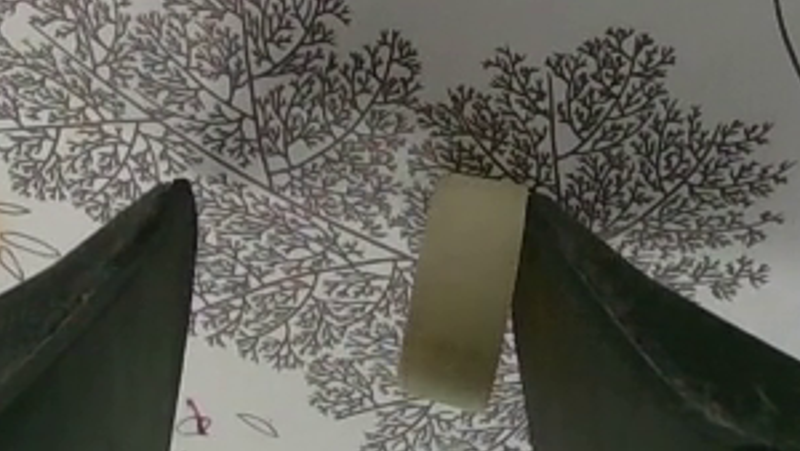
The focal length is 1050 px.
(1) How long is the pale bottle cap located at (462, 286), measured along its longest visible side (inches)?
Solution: 1.2 in.
